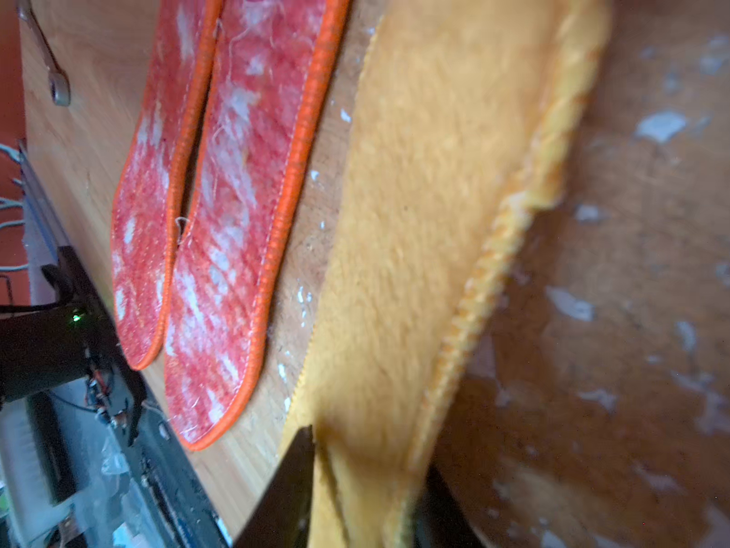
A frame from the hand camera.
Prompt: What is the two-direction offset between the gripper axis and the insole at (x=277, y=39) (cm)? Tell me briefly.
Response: Approximately 2.6 cm to the left and 10.5 cm up.

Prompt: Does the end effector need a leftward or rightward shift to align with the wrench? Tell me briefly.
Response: Left!

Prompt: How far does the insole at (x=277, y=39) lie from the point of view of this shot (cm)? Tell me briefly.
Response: Depth: 10.0 cm.

